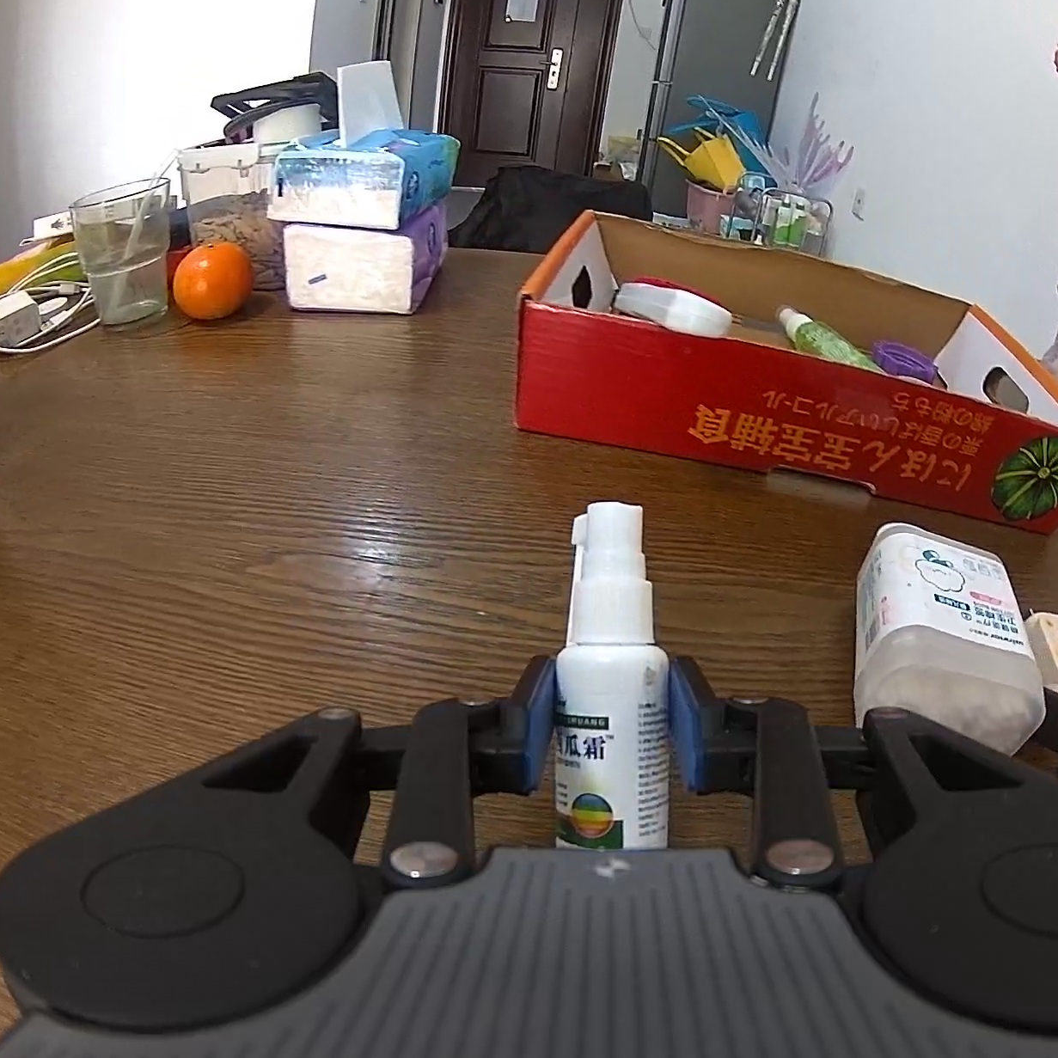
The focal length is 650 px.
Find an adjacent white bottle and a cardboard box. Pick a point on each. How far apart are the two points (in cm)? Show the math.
Adjacent white bottle: at (610, 668), depth ≈ 13.2 cm
Cardboard box: at (739, 400), depth ≈ 29.7 cm
Gap in the image plane ≈ 10.5 cm
Depth gap = 29.7 - 13.2 = 16.5 cm
Total distance = √(gap in the image plane² + depth gap²) = √(10.5² + 16.5²) = 19.6 cm
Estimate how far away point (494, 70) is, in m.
3.68
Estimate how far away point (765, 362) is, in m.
0.28
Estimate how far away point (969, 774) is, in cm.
7.8
